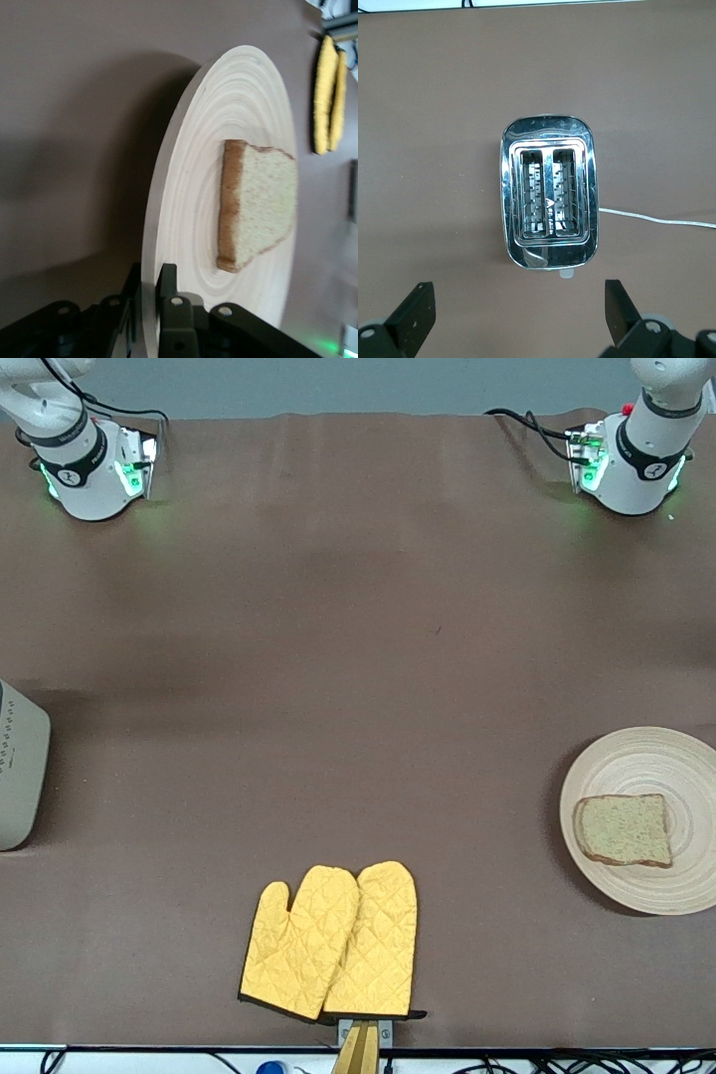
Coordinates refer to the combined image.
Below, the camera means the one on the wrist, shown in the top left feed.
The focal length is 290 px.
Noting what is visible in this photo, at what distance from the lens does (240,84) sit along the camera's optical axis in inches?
9.36

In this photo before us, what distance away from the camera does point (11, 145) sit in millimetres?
138

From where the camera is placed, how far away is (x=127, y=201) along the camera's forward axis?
200 millimetres

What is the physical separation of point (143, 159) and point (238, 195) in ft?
0.291

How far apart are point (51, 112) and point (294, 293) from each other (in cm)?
53.4

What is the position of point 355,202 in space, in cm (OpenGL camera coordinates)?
(64.7, -8.6, -107.0)

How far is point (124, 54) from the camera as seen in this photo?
0.633 feet

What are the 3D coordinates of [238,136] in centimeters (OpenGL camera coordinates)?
(5.3, 3.9, -26.2)

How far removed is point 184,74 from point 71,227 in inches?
6.15

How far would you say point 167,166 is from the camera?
144 mm

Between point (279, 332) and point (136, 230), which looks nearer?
point (279, 332)

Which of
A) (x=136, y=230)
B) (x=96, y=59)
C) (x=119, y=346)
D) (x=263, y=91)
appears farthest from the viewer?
(x=263, y=91)

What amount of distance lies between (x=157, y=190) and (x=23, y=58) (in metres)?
0.093

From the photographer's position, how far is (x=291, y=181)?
33.7 cm

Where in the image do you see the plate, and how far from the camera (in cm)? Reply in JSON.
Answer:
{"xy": [228, 112], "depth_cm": 23.9}

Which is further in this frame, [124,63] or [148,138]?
[148,138]

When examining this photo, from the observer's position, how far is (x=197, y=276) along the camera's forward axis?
8.96 inches

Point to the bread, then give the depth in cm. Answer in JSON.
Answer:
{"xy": [262, 205], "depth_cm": 28.2}

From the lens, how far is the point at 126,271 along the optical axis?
0.200 m
